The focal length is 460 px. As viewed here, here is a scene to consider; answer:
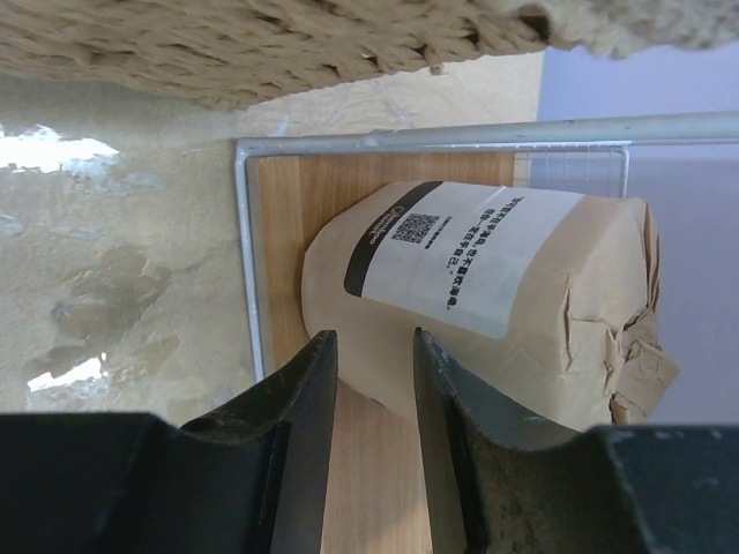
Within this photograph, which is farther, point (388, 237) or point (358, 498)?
point (358, 498)

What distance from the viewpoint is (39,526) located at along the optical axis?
0.098ft

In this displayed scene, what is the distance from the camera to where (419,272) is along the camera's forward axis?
0.15m

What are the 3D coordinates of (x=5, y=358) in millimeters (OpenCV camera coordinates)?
(-118, 23, 141)

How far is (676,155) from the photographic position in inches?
12.26

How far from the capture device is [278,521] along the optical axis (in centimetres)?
6.6

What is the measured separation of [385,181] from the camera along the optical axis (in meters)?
0.22

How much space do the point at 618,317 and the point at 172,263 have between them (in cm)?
15.7

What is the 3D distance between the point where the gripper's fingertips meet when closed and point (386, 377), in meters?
0.03

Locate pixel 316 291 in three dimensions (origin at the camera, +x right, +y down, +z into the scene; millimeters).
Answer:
(-26, 3, 189)

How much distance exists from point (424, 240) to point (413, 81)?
4.97 inches

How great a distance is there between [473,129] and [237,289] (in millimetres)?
127

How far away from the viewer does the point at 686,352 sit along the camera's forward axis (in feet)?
1.06

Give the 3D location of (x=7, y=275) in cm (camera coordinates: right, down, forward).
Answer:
(-11.4, -0.3, 13.8)

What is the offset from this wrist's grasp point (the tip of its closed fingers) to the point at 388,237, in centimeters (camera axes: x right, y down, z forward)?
(0.5, -3.5, 2.1)

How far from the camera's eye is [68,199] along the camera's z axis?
14.5 centimetres

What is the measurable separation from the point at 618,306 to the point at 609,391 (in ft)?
0.09

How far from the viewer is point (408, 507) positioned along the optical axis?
289 millimetres

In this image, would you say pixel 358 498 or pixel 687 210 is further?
pixel 687 210

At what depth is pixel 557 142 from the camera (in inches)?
3.52

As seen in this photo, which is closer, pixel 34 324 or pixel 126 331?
pixel 34 324

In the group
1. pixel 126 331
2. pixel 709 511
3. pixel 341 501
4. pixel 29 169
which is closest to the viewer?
pixel 709 511

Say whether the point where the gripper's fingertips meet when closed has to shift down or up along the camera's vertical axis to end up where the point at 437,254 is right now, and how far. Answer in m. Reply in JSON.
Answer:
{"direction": "up", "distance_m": 0.028}

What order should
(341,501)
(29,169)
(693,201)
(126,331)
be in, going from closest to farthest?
1. (29,169)
2. (126,331)
3. (341,501)
4. (693,201)

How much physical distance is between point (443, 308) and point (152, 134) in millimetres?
118

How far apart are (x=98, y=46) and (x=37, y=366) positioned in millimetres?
104

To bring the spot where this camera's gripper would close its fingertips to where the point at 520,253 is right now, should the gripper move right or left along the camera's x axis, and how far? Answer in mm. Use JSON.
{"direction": "right", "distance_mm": 44}
